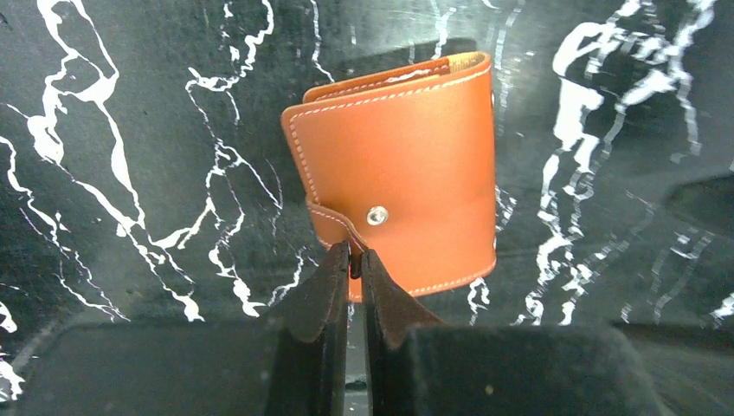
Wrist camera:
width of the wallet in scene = 7.9 cm.
